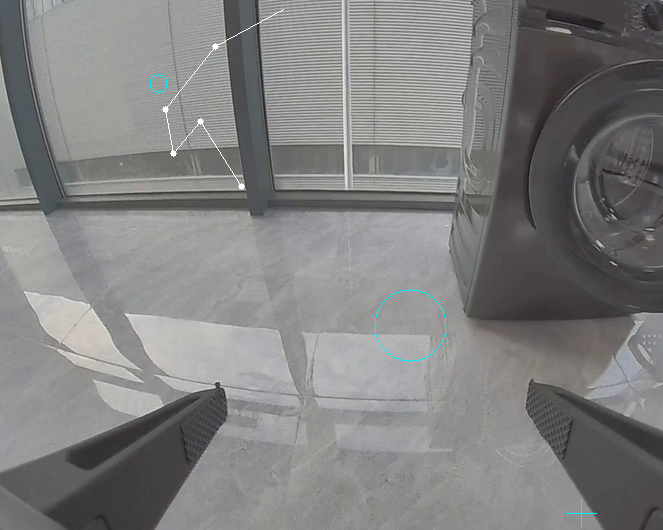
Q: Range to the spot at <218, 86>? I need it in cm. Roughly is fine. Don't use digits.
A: One hundred twenty-one centimetres
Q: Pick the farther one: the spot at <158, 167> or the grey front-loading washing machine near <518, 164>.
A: The spot at <158, 167>
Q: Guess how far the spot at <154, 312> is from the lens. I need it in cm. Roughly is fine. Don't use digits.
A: Ninety-four centimetres
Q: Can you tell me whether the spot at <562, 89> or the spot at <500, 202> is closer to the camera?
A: The spot at <562, 89>
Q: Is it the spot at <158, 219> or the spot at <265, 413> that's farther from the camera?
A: The spot at <158, 219>
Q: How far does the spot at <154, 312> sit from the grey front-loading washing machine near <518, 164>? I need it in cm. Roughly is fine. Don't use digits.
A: One hundred six centimetres
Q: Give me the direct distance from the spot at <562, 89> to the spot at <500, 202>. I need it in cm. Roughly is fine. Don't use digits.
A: Twenty-six centimetres
